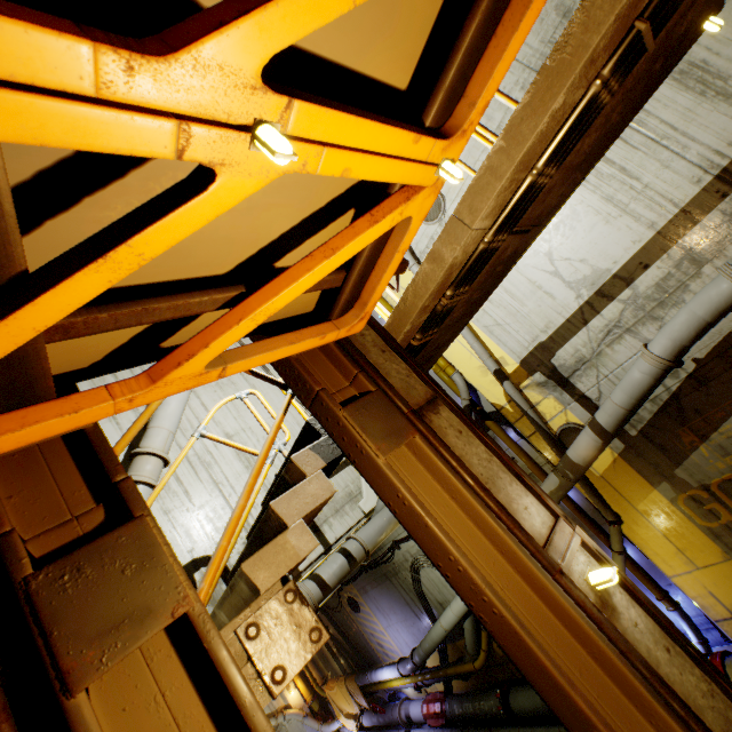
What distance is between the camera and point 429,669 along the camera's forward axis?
46.1ft

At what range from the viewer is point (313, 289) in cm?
220

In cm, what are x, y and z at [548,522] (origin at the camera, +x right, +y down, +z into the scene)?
(143, 123, 288)

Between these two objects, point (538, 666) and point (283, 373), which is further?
point (283, 373)

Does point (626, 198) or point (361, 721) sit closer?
point (626, 198)

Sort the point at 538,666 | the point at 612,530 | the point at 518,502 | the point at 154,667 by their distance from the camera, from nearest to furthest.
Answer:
1. the point at 154,667
2. the point at 538,666
3. the point at 518,502
4. the point at 612,530

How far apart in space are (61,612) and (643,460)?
31.2 feet

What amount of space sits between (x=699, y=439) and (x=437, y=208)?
730 cm

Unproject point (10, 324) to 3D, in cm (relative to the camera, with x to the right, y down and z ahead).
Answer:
(-100, -12, 103)

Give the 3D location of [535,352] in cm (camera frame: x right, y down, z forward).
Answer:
(396, -31, 852)

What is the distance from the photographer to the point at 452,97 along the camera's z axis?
66.9 inches

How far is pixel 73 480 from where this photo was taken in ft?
6.03

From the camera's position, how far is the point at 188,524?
22.9 ft

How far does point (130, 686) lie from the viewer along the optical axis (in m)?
1.46

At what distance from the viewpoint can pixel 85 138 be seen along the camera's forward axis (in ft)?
2.75

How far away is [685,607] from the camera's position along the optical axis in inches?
332

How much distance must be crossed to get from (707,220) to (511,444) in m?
6.04

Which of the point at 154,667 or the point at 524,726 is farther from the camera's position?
the point at 524,726

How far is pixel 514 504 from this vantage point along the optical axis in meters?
2.85

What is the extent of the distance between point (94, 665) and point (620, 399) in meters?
7.69

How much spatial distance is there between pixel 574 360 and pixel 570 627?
676 centimetres

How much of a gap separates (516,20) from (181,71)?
1442mm

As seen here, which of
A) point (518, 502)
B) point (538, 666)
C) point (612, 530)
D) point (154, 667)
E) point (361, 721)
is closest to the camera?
point (154, 667)
